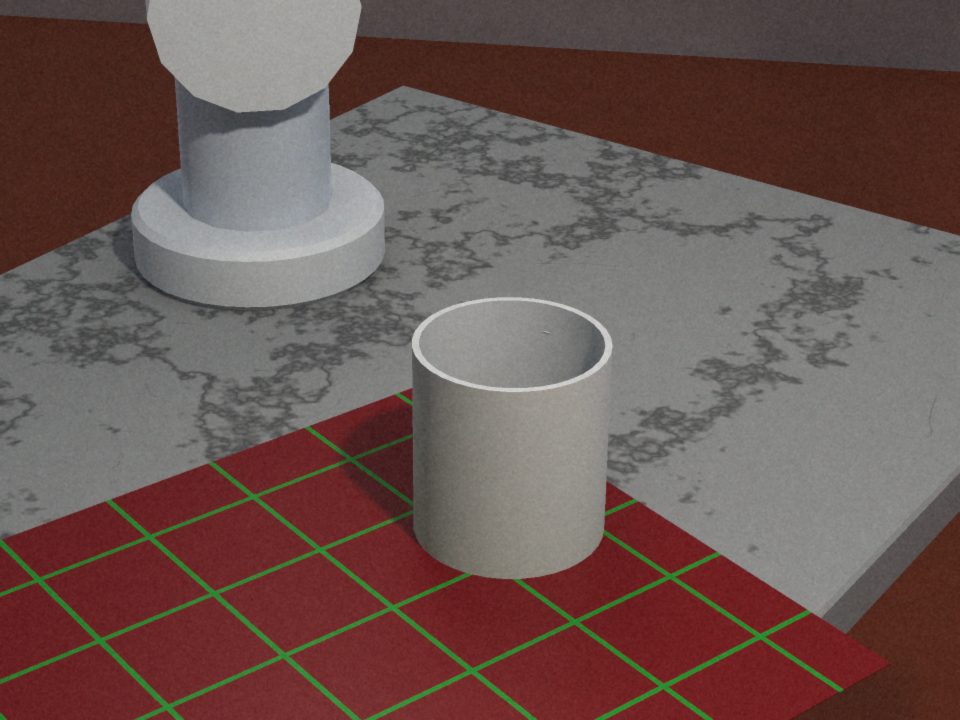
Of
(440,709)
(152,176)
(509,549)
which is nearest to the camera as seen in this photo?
(440,709)

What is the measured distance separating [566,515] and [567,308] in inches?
3.66

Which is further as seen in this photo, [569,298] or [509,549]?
[569,298]

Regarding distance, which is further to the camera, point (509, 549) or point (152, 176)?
point (152, 176)

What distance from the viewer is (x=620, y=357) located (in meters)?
1.02

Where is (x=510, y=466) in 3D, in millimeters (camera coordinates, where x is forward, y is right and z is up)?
(819, 13, -44)

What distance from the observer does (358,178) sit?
1136 mm

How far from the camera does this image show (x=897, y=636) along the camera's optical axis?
232.9 centimetres

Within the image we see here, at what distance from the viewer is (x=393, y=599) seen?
83.2 cm

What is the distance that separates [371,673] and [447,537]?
0.08m

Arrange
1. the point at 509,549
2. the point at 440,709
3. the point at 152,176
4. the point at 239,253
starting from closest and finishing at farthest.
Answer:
the point at 440,709, the point at 509,549, the point at 239,253, the point at 152,176

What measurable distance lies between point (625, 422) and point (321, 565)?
7.37 inches

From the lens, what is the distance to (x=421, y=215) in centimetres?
117.6

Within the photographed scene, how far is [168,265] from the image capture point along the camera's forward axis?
106.5 cm

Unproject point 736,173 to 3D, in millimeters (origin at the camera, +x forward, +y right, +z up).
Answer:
(3536, 459, 333)

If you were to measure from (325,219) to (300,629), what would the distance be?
1.086ft

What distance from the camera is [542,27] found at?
4.09 m

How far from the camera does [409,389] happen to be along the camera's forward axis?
38.98 inches

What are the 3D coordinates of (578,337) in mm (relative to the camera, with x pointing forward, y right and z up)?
(868, 43, 10)

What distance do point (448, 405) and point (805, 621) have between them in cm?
17.3

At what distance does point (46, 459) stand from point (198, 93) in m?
0.21

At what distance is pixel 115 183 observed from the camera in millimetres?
3473
